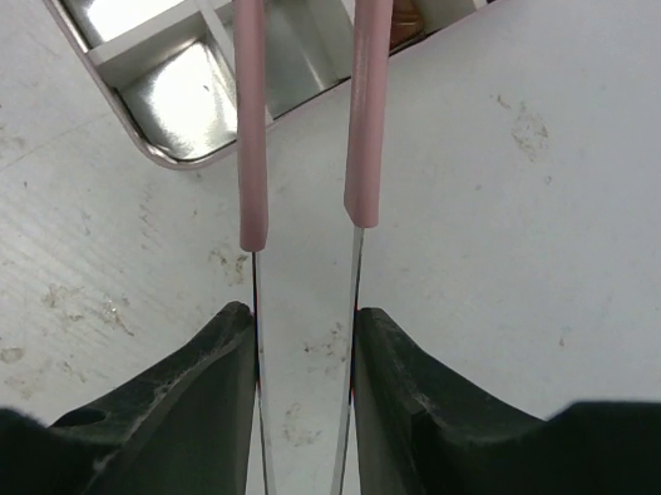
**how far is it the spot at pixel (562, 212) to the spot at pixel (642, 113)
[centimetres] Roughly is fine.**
7 cm

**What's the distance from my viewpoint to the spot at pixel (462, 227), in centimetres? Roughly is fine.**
It's about 28 cm away.

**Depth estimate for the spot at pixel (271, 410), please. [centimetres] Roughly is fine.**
Somewhere near 27 cm.

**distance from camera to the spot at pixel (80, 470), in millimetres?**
Roughly 37 mm.

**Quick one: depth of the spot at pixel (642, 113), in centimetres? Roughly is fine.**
The depth is 29 cm.

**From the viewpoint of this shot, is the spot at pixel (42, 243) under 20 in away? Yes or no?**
Yes

